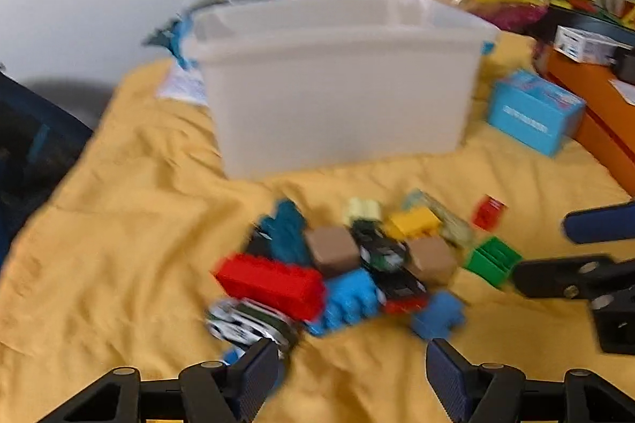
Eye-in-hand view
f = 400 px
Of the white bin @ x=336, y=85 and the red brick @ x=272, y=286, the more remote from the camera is the white bin.
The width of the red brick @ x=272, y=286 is 2.8 cm.
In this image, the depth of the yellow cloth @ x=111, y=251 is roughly 28.7 cm.
